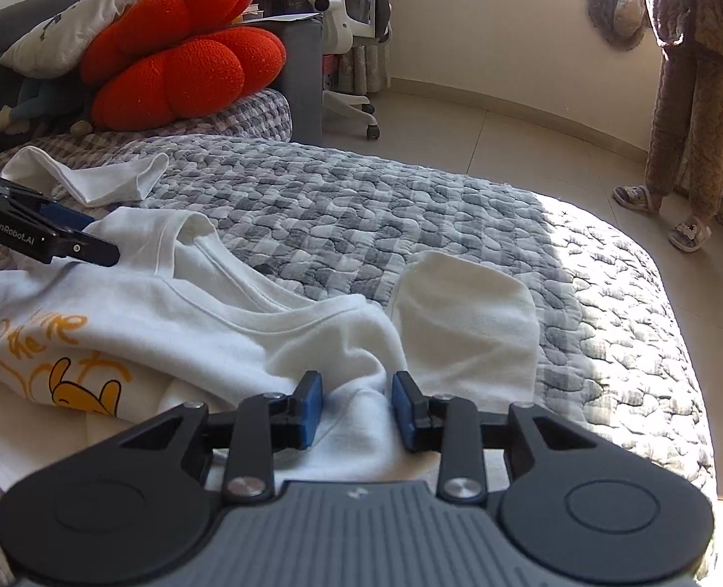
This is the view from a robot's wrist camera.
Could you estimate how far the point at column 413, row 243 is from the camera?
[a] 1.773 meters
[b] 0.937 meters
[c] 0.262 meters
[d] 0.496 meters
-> c
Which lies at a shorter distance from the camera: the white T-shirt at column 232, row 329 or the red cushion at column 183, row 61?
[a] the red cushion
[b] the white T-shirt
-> b
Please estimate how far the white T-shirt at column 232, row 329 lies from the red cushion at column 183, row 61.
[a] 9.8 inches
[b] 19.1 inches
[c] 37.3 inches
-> b
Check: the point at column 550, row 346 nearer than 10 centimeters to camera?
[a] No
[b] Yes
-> a
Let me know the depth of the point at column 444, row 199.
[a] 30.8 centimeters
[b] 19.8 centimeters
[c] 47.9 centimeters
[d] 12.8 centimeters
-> a
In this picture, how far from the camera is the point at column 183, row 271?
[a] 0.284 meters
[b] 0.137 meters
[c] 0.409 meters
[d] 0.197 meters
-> d
